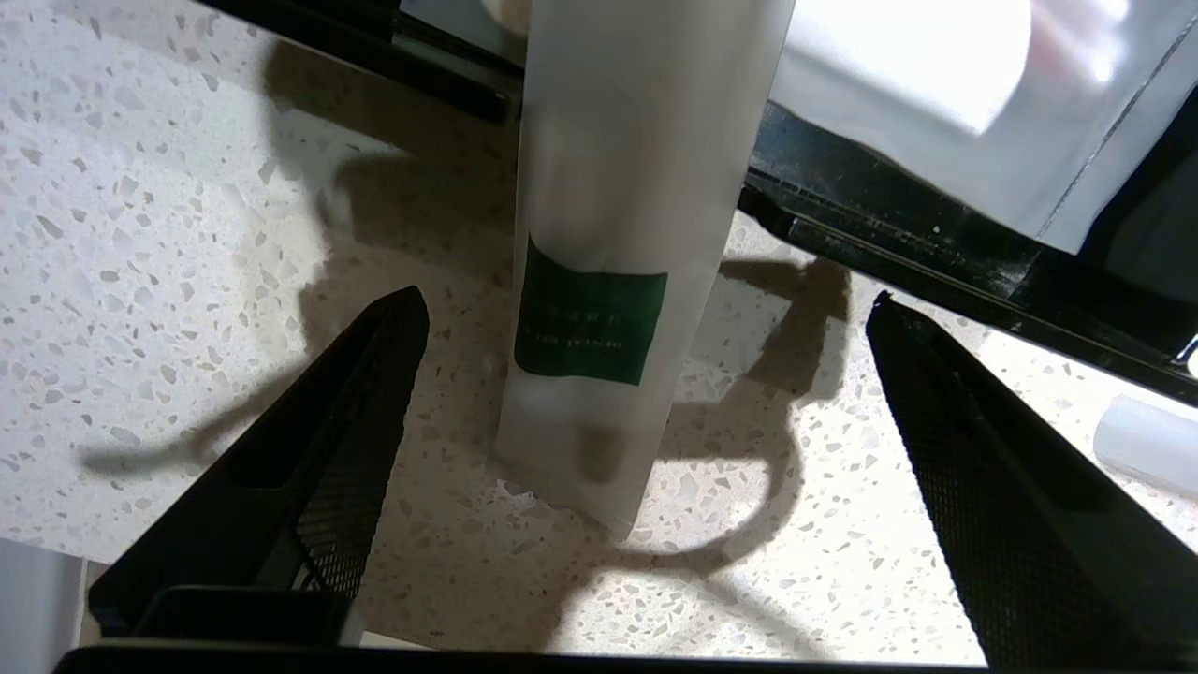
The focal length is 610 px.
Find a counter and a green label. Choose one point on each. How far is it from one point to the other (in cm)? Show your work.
Counter: pixel (141, 233), depth ≈ 13.8 cm
Green label: pixel (589, 322), depth ≈ 10.6 cm
Gap across the image ≈ 10.5 cm
Depth gap = 13.8 − 10.6 = 3.2 cm
Total distance = √(gap across the image² + depth gap²) = √(10.5² + 3.2²) = 11.0 cm
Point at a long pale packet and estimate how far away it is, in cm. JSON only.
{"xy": [600, 271], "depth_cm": 9.9}
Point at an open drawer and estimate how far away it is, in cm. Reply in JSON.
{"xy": [937, 252], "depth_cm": 13.1}
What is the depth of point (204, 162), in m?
0.133
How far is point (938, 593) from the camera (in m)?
0.183
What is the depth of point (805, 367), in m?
0.155
